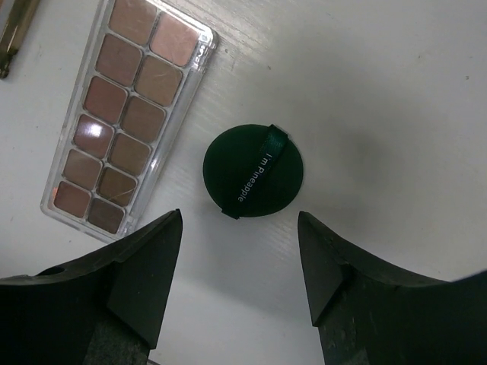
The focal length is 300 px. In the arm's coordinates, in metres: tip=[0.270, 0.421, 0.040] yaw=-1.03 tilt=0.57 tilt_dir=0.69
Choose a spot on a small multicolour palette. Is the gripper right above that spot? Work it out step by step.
Small multicolour palette: at (148, 53)
Where the gripper would land: (241, 208)
Offset right in the picture ≈ -0.045 m
Offset up in the picture ≈ 0.078 m
Picture right, in the arm's axes = (cos(yaw), sin(yaw)) = (cos(-1.03), sin(-1.03)) = (0.515, -0.857)
Picture up, in the arm's axes = (-sin(yaw), cos(yaw)) = (0.857, 0.515)
Move = offset right · picture right + offset up · picture up = -0.045 · (0.515, -0.857) + 0.078 · (0.857, 0.515) = (0.044, 0.079) m
New position = tip + move = (0.270, 0.421) + (0.044, 0.079) = (0.314, 0.500) m
Distance to move = √(0.044² + 0.079²) = 0.090 m
Lined up (within 0.02 m)? 0.090 ≥ 0.02, so no
